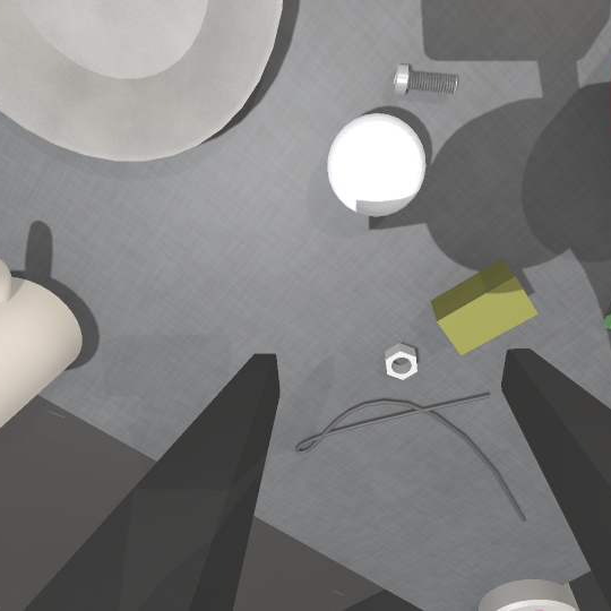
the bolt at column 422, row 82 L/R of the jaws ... right
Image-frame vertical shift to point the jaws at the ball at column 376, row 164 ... up
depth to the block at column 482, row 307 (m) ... 0.23
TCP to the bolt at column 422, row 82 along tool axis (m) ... 0.12
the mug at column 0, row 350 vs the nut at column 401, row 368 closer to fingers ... nut
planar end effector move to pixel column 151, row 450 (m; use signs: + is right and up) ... [-0.16, -0.17]
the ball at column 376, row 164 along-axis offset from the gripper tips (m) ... 0.09
